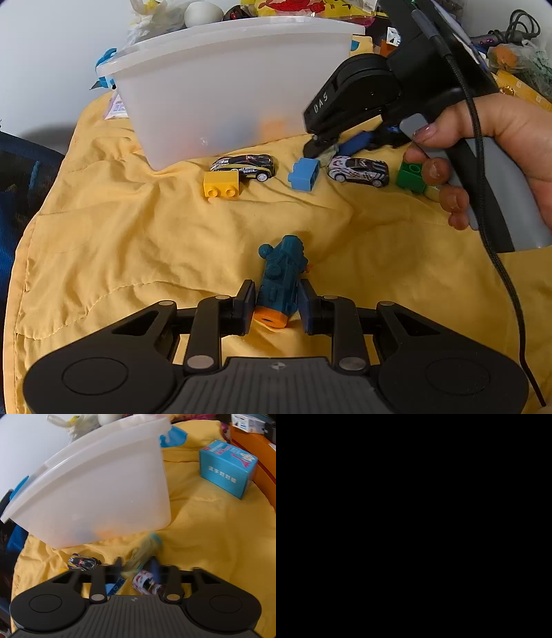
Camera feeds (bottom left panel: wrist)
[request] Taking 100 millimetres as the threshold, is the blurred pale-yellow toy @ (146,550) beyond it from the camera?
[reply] yes
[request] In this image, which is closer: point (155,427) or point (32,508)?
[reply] point (155,427)
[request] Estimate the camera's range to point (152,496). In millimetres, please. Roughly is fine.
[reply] 133 millimetres
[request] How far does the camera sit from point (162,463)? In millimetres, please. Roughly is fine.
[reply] 107 millimetres
